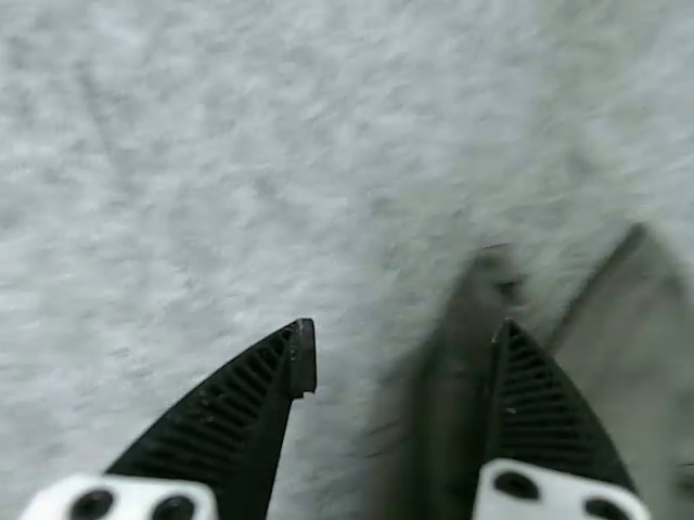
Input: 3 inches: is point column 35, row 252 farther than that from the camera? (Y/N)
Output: Y
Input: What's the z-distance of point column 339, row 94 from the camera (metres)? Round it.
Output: I'd say 0.15 metres.
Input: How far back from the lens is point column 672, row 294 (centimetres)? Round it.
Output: Maybe 17 centimetres.
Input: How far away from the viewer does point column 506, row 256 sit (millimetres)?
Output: Point column 506, row 256 sits about 168 millimetres away.
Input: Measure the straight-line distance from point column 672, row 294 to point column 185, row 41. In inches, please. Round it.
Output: Roughly 7 inches.
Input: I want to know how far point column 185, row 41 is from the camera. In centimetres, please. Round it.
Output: 14 centimetres or so.
